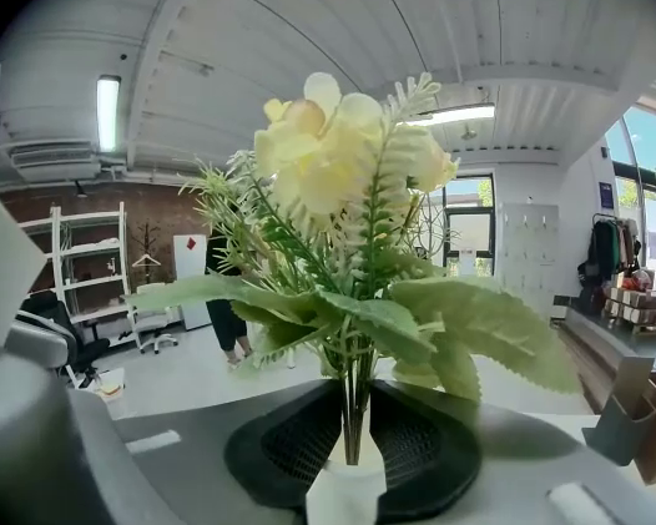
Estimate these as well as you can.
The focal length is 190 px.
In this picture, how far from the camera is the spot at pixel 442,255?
3177 mm
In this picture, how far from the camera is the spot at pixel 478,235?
2782 mm
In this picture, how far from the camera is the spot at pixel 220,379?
1506 mm
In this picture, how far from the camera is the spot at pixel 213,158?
2936 mm
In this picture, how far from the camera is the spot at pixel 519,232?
1858 mm
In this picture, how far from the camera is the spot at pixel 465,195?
2868 mm
